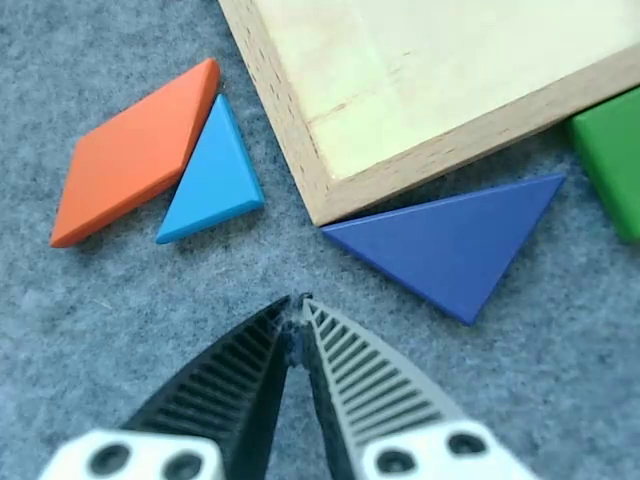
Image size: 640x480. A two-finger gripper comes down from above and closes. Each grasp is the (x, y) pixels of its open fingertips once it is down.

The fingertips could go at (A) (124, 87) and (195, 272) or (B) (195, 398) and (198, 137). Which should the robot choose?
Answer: A

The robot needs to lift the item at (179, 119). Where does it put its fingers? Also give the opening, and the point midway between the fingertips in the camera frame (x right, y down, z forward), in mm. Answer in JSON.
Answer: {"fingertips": [[116, 85], [182, 281]], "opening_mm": 67, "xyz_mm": [-53, -19, 142]}

